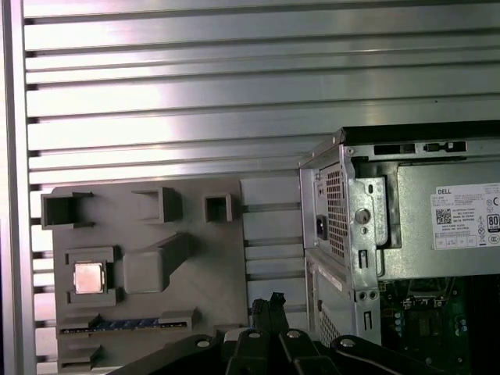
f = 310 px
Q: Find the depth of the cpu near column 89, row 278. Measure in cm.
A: Approximately 34.1cm.
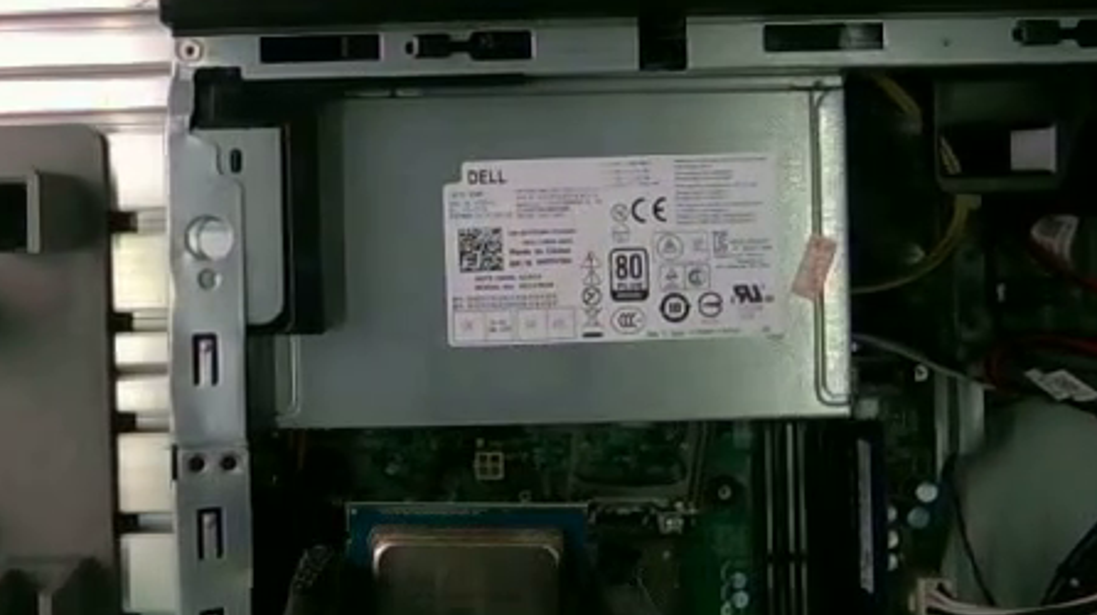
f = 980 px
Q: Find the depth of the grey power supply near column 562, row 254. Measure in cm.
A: Approximately 22.6cm.
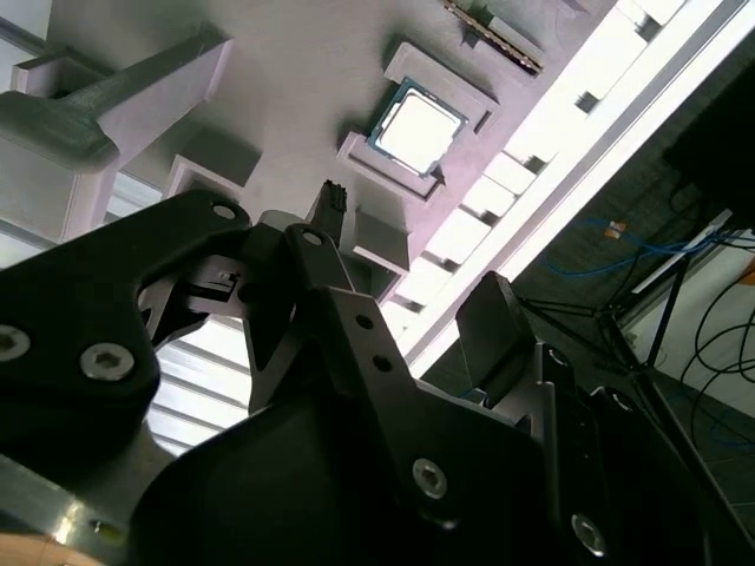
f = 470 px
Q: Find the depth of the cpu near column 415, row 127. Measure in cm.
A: Approximately 22.9cm.
